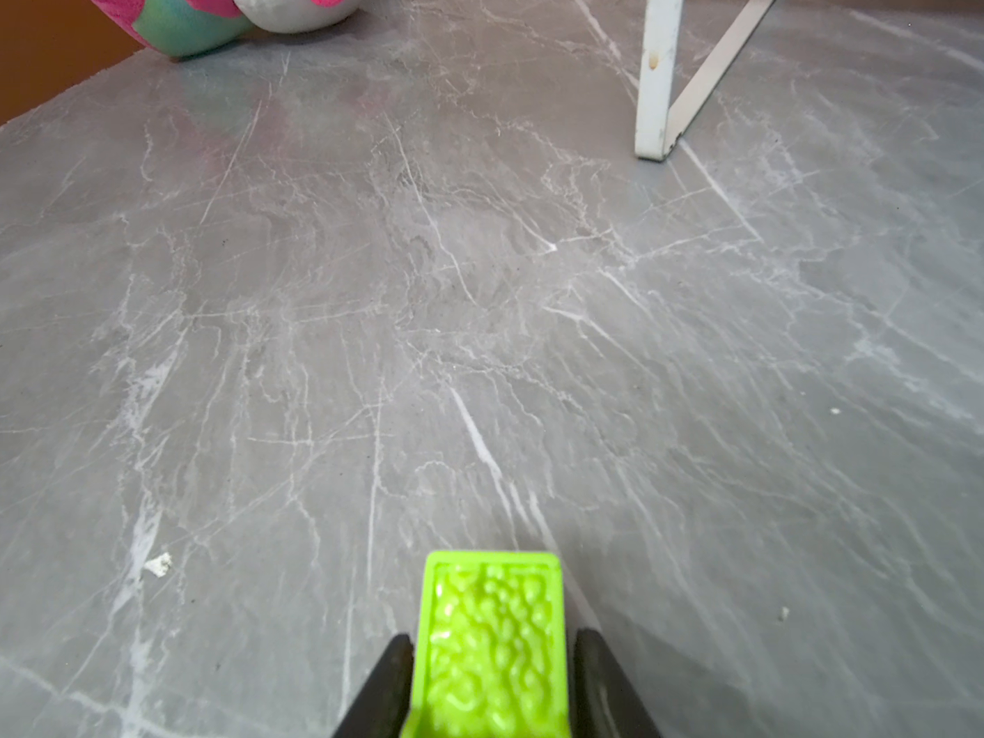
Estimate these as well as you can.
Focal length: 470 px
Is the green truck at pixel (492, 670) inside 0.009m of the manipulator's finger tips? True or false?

False.

